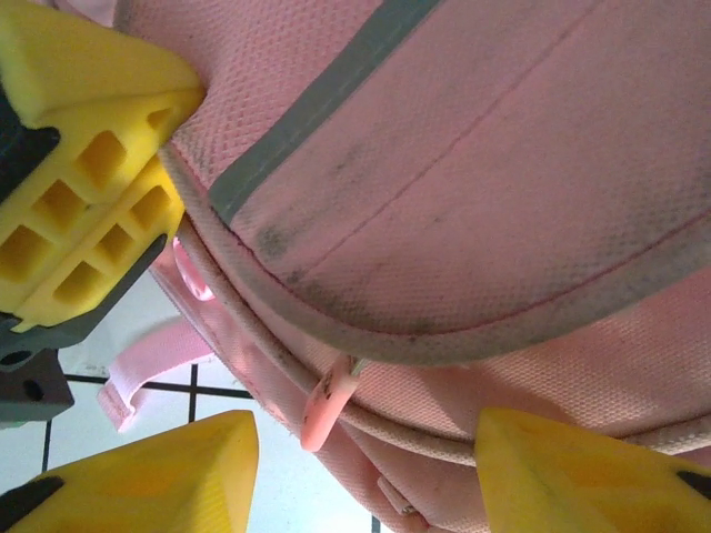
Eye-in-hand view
Measured from the fingertips, the loose pink strap at (x=139, y=383) is 7 inches away.
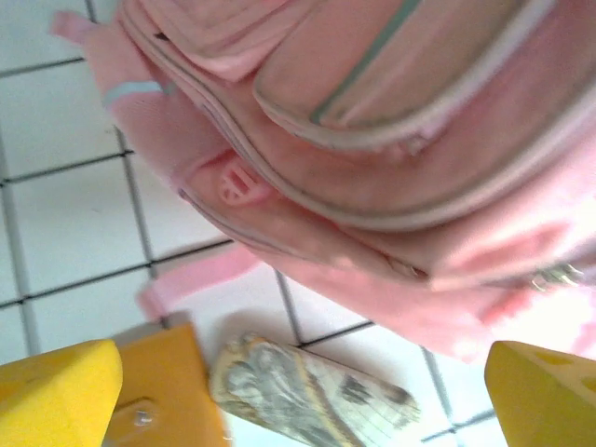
Measured from the fingertips, the patterned pouch at (x=307, y=396) is 7 inches away.
